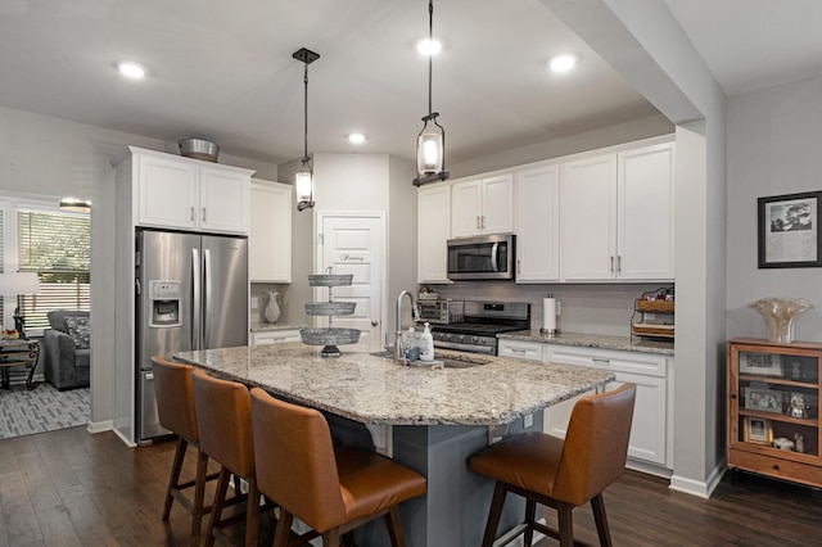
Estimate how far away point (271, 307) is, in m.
4.98
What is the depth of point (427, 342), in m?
2.42
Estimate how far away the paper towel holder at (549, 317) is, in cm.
409.8
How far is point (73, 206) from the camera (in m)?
4.11
